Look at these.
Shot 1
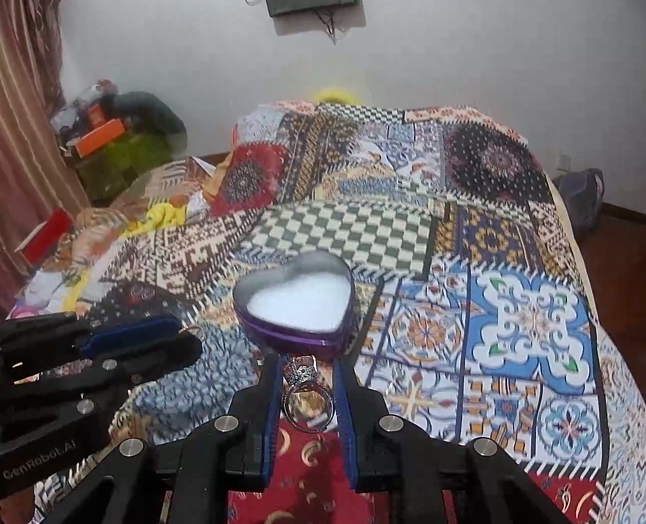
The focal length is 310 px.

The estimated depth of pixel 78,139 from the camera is 116.0 cm.
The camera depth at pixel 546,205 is 50.5 cm.
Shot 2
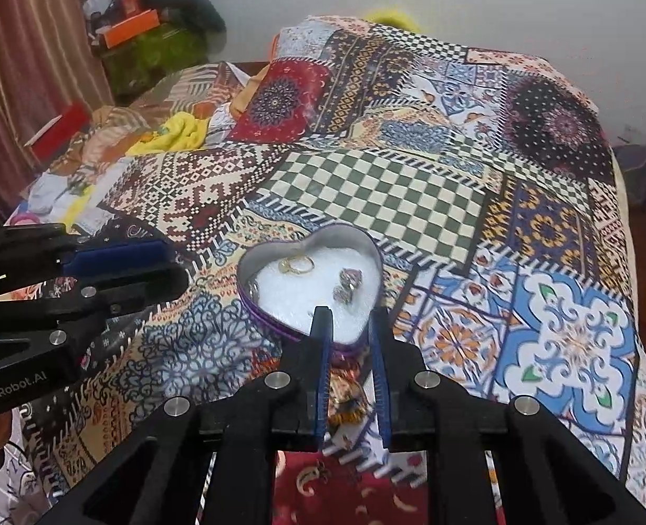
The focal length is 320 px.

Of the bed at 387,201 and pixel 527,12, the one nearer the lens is the bed at 387,201.
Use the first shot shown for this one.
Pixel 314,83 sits 132.9 cm from the camera.
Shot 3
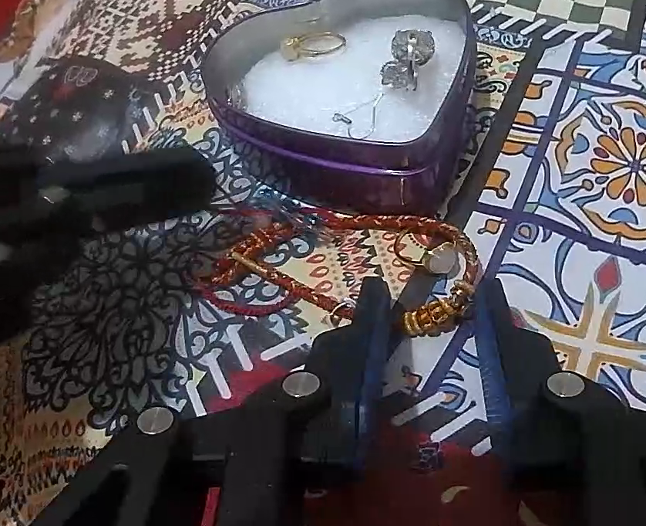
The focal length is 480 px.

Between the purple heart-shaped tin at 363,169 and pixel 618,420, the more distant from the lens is the purple heart-shaped tin at 363,169.
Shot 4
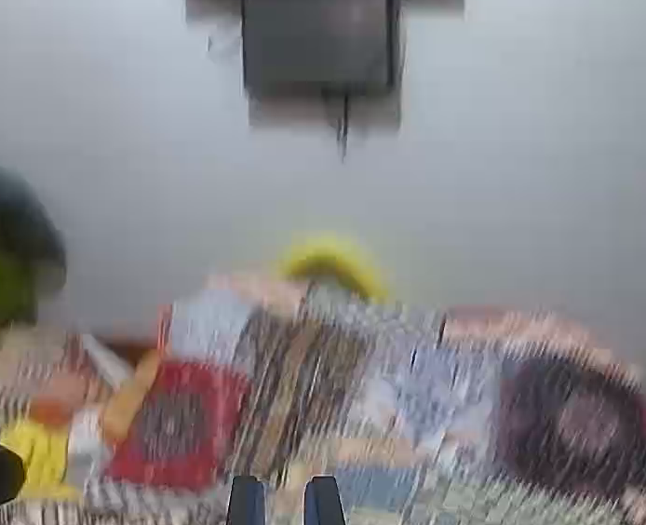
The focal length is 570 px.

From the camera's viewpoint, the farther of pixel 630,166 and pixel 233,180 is pixel 233,180.
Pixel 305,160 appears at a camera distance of 158.9 cm.
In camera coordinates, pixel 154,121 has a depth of 164.2 cm.
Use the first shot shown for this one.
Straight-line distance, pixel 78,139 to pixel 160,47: 68.4 cm.
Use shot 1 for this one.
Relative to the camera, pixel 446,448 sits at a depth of 6.7 cm.
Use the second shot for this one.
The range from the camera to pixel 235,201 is 31.2 cm.
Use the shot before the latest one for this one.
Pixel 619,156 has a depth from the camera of 13.4 cm.
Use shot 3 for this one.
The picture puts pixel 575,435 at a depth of 6.7 cm.
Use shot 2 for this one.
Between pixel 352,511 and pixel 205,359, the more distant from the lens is pixel 205,359.
